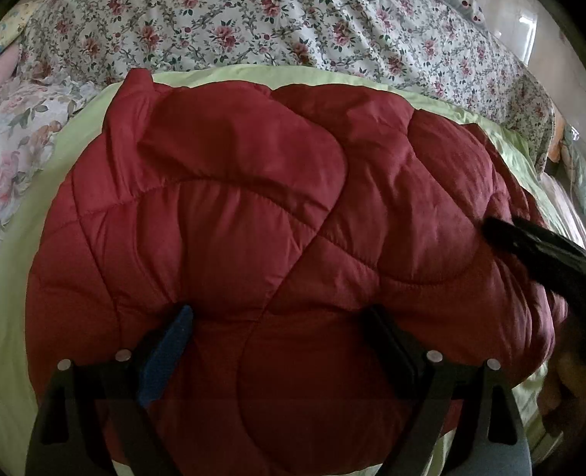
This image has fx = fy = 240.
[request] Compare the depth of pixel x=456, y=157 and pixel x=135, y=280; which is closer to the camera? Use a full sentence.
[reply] Between pixel x=456, y=157 and pixel x=135, y=280, the one more in the foreground is pixel x=135, y=280.
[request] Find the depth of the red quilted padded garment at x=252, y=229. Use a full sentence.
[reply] In this image, the depth of the red quilted padded garment at x=252, y=229 is roughly 10.8 cm.
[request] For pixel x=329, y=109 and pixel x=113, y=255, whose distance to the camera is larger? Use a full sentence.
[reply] As for pixel x=329, y=109 and pixel x=113, y=255, the farther away is pixel x=329, y=109.
